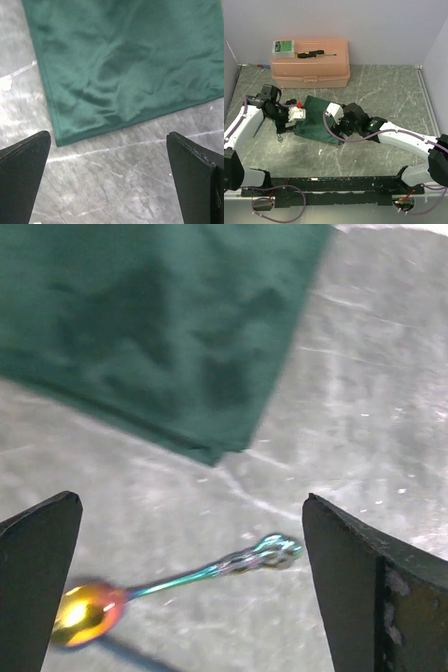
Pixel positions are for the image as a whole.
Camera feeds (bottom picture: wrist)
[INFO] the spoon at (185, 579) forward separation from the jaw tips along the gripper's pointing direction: 1.3 in.
